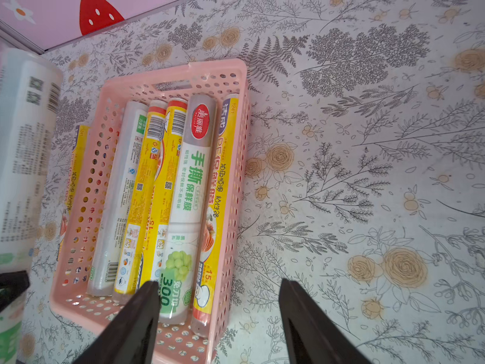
Query: Tell me how much farther the gripper must advance to line up with the thin white roll.
Result: 23.4 centimeters
Query: Is the thin white roll leftwards compared to the claw?
Result: yes
